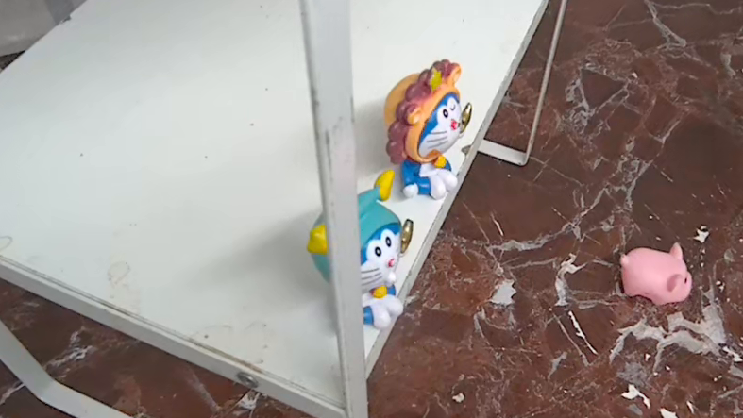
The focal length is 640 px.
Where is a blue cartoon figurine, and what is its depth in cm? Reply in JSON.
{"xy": [428, 109], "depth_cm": 21.8}
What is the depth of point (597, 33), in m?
0.585
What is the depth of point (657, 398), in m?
0.392
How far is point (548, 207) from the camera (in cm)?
46.9
